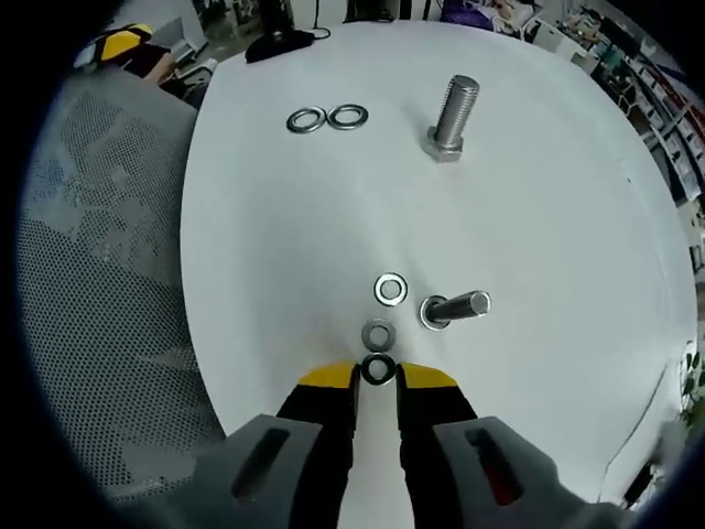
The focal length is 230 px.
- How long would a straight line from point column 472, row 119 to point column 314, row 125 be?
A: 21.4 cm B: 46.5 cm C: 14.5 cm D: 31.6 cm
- C
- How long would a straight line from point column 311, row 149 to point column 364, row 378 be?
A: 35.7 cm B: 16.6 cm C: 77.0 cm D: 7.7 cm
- B
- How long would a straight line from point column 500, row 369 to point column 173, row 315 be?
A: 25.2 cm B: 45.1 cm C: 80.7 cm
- A
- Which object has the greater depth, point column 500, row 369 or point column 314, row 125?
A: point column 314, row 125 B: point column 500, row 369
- A
